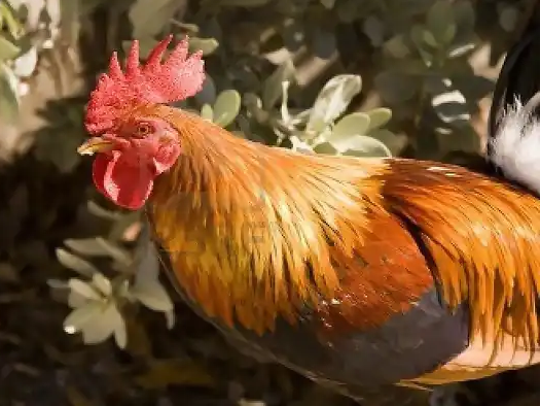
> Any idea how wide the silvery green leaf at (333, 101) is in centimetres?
2.1
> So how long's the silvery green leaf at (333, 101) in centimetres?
5.0
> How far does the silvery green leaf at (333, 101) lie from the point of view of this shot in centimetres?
67.3
